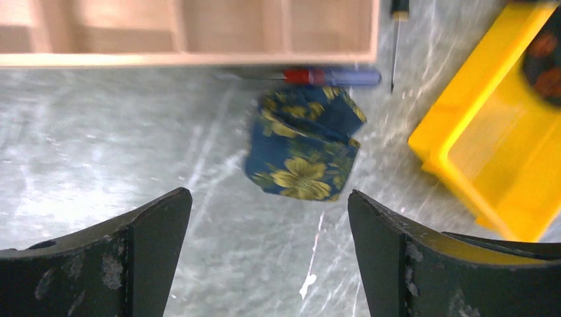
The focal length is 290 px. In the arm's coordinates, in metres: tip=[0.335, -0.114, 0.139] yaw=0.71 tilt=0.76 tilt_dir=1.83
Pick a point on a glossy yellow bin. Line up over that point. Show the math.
Glossy yellow bin: at (485, 138)
Spot straight below the gripper: (220, 151)
Gap right in the picture ≈ 0.355 m
Gap up in the picture ≈ -0.002 m
Picture right, in the arm's axes = (cos(yaw), sin(yaw)) = (cos(0.71), sin(0.71)) = (0.758, 0.652)
Picture up, in the arm's axes = (-sin(yaw), cos(yaw)) = (-0.652, 0.758)
Move = gap right × picture right + gap up × picture up = 0.355 × (0.758, 0.652) + (-0.002) × (-0.652, 0.758) = (0.270, 0.230) m
New position = tip + move = (0.335, -0.114) + (0.270, 0.230) = (0.605, 0.116) m
Length of the move = √(0.270² + 0.230²) = 0.355 m
Lined up to begin with (within 0.02 m)? 0.355 ≥ 0.02, so no
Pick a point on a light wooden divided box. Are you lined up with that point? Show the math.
Light wooden divided box: at (59, 33)
Spot straight below the gripper: (220, 151)
Gap right in the picture ≈ -0.113 m
Gap up in the picture ≈ 0.094 m
Picture right, in the arm's axes = (cos(yaw), sin(yaw)) = (cos(0.71), sin(0.71)) = (0.758, 0.652)
Picture up, in the arm's axes = (-sin(yaw), cos(yaw)) = (-0.652, 0.758)
Move = gap right × picture right + gap up × picture up = -0.113 × (0.758, 0.652) + 0.094 × (-0.652, 0.758) = (-0.147, -0.002) m
New position = tip + move = (0.335, -0.114) + (-0.147, -0.002) = (0.188, -0.116) m
Length of the move = √((-0.147)² + (-0.002)²) = 0.147 m
Lined up (within 0.02 m)? 0.147 ≥ 0.02, so no
